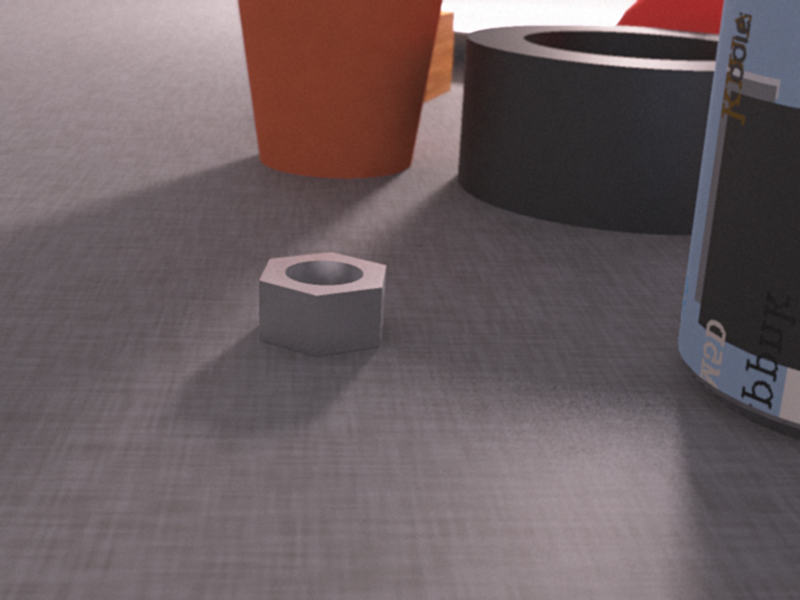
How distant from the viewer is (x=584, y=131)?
327 mm

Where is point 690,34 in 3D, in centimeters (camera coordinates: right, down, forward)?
(10.4, -9.5, 40.6)

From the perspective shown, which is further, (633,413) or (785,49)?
(633,413)

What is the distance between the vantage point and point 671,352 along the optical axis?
0.245 meters

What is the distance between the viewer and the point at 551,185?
33.7 cm

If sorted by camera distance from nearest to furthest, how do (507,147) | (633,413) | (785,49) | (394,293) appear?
(785,49)
(633,413)
(394,293)
(507,147)

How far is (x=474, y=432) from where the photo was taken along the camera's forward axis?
204mm

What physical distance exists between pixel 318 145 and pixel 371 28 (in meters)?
0.042

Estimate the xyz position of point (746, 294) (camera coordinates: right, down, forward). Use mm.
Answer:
(63, -1, 205)

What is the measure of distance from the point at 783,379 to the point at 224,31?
0.611 metres

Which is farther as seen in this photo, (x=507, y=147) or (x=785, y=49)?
(x=507, y=147)

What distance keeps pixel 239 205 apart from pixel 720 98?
0.560 feet

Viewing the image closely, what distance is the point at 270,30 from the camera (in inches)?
14.34

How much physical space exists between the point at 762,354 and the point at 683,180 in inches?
5.18

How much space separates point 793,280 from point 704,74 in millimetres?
136

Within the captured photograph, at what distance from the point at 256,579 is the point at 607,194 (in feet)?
0.666

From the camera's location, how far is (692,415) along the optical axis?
215 mm

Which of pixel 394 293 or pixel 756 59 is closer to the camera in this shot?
pixel 756 59

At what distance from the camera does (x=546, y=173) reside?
337 millimetres

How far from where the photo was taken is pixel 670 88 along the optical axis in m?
0.318

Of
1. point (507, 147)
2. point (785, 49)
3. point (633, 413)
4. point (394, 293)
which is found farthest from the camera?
point (507, 147)

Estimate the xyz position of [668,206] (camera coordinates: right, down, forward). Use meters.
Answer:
(0.078, -0.027, 0.329)

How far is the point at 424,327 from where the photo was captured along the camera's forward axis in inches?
9.94
